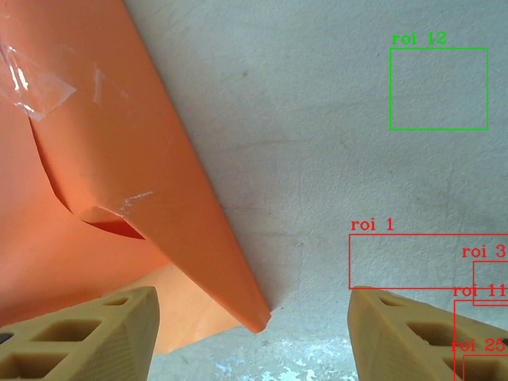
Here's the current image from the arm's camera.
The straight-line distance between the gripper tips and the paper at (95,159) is 3.1in.
